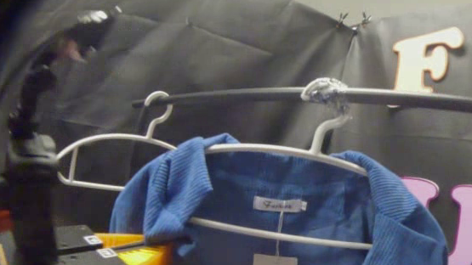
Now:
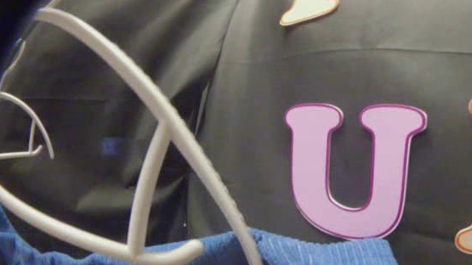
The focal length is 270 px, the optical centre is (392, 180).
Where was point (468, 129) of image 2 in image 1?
out of view
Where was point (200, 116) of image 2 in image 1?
hidden
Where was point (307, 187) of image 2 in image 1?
hidden
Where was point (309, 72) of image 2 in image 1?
[413, 152]
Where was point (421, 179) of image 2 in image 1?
out of view
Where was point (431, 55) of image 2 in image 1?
out of view
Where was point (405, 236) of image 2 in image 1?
out of view
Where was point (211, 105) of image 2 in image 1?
hidden
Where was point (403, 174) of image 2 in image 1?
out of view
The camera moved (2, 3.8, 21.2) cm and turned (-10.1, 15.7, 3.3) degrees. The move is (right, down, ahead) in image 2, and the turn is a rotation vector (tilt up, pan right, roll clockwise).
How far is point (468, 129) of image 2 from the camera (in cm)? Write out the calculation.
In image 1: out of view, so can't triangulate
Depth: about 42.0 cm
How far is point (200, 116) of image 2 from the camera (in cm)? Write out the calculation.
In image 1: hidden, so can't triangulate
Depth: about 60.2 cm
